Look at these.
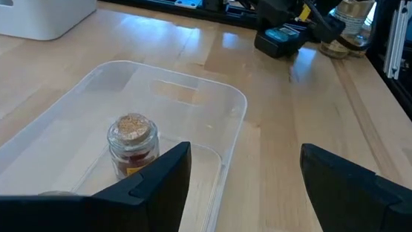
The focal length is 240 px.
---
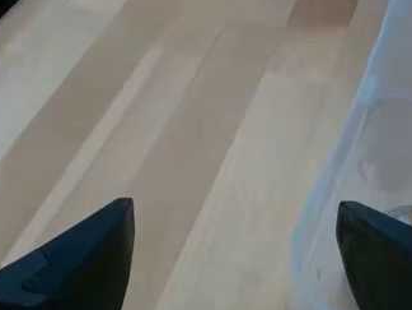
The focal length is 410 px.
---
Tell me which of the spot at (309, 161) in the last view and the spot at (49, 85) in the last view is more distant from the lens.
The more distant is the spot at (49, 85) in the last view.
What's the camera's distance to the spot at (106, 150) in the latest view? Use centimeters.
Estimated at 27.6 centimetres.
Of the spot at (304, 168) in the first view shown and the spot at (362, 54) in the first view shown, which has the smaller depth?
The spot at (304, 168) in the first view shown is in front.
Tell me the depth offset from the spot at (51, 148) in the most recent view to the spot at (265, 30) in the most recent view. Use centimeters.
Around 5.2 centimetres, I think.
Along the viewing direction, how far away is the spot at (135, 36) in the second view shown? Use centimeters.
Maybe 33.6 centimetres.
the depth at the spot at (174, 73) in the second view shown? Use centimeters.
31.1 centimetres or so.
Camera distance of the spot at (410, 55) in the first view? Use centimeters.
That's 49.6 centimetres.
